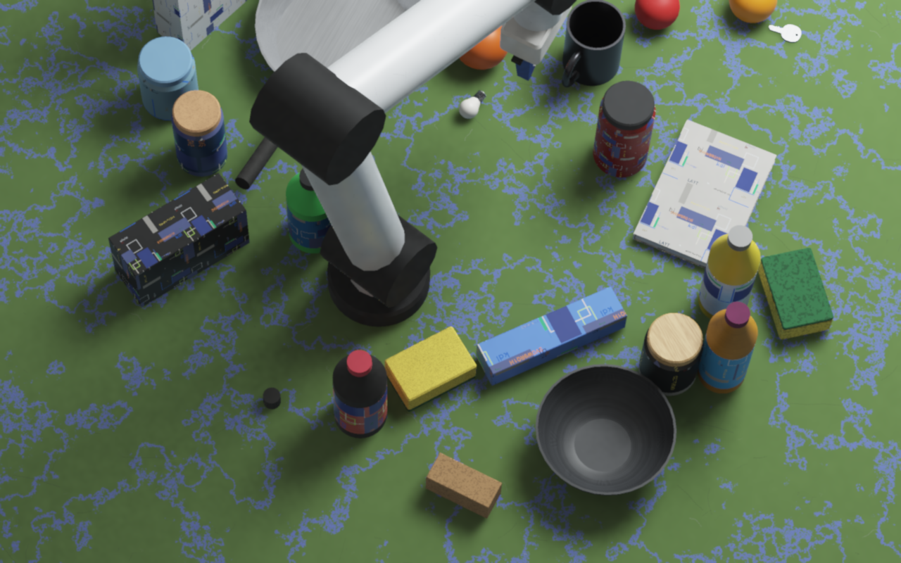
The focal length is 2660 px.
Operator: does the cap @ <272, 398> sit further than 8 m away from the lens
Robot: no
Operator: Given 2.8 m, is the bulb @ <471, 105> nearer the camera than that?
Robot: no
Operator: What's the depth of the jar @ <671, 352> in this frame?
Robot: 3.31 m
Operator: What's the camera's distance to the surface at <620, 229>?
Robot: 3.50 m
Operator: Please report the distance between the lens and the surface at <539, 43>.
Robot: 3.26 m
Operator: What's the distance to the surface at <719, 371> from the camera position?
Robot: 3.34 m
Operator: I'd like the distance from the camera to the surface at <350, 33>.
Robot: 3.61 m
Operator: What's the camera depth reading for the surface at <462, 505>?
Robot: 3.32 m
